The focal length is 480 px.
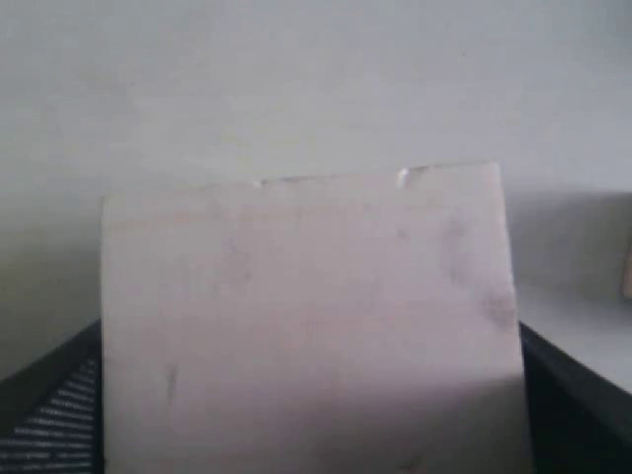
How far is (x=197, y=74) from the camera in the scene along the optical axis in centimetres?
17.7

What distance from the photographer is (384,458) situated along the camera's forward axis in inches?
3.39

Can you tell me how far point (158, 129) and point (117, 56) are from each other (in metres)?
0.031

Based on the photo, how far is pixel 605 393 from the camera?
0.248 feet

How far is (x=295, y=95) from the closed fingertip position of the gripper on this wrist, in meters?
0.095

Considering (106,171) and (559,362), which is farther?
(106,171)

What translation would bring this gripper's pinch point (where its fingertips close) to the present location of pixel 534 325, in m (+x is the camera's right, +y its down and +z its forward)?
(0.074, 0.006, 0.048)

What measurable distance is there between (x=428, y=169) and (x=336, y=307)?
3.2cm

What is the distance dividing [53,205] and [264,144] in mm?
77

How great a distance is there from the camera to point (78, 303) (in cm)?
16.9

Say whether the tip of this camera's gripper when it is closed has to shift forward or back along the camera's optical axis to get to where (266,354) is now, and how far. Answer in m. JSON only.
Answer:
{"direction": "back", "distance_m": 0.031}

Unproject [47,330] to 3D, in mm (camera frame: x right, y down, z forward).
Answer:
(-91, 39, 168)

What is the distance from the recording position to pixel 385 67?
17.7 centimetres

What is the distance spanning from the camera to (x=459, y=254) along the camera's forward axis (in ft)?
0.300

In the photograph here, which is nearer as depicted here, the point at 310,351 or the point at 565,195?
the point at 310,351

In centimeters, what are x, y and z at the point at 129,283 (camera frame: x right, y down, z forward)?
(-3.5, 1.3, 9.2)

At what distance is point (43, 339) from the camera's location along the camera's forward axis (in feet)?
0.550

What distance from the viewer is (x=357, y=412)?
8.7cm

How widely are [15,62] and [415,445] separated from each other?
183 mm

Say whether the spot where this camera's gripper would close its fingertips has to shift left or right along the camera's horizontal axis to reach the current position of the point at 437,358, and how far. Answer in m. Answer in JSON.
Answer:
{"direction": "right", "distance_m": 0.021}

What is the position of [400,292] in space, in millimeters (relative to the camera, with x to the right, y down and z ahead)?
(16, 14, 90)

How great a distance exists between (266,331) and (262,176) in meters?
0.091

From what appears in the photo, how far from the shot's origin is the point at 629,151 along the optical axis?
6.85 inches

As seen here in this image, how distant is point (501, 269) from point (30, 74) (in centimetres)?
17.4

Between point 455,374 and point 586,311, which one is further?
point 586,311
